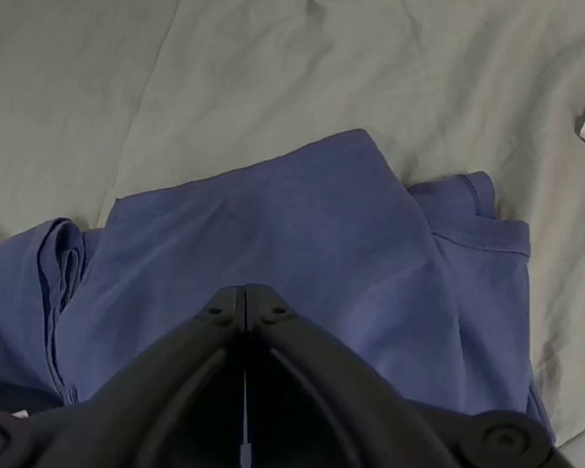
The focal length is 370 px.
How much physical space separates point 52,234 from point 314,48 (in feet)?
0.755

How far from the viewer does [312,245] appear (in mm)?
181

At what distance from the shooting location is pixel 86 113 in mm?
283

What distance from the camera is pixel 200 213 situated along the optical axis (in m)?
0.216

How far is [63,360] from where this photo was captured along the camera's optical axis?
19.8cm

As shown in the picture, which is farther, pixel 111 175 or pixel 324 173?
pixel 111 175

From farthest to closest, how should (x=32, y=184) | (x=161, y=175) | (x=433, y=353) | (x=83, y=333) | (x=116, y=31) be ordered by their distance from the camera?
(x=116, y=31)
(x=32, y=184)
(x=161, y=175)
(x=83, y=333)
(x=433, y=353)

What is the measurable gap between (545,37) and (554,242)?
16.5 cm

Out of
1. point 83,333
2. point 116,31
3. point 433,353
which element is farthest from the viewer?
point 116,31

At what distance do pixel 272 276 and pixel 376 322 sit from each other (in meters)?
0.054

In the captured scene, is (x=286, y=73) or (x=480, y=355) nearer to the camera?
(x=480, y=355)

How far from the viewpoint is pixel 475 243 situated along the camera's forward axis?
0.175 meters

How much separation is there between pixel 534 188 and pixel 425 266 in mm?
88

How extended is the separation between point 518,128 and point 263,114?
0.168 meters

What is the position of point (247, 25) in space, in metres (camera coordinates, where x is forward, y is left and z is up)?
(0.281, 0.036, 0.176)

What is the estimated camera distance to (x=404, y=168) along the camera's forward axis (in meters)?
0.209

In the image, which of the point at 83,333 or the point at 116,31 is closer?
the point at 83,333

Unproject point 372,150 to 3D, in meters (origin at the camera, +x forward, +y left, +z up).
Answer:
(0.207, -0.046, 0.046)

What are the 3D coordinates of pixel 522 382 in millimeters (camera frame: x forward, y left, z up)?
(150, -107, -75)

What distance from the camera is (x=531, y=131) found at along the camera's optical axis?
196 millimetres

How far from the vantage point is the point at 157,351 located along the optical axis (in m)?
0.076

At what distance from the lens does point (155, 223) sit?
218 mm
